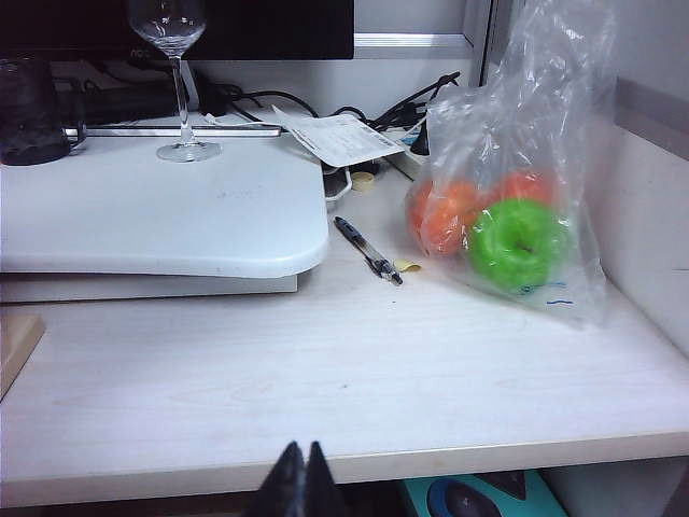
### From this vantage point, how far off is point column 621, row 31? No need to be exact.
approximately 43 centimeters

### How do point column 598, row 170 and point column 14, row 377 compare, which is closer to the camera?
point column 14, row 377

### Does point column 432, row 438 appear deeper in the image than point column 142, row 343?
no

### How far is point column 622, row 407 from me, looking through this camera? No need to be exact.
approximately 33 centimeters

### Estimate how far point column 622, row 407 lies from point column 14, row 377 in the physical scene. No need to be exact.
approximately 41 centimeters

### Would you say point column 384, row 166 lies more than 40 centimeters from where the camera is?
yes

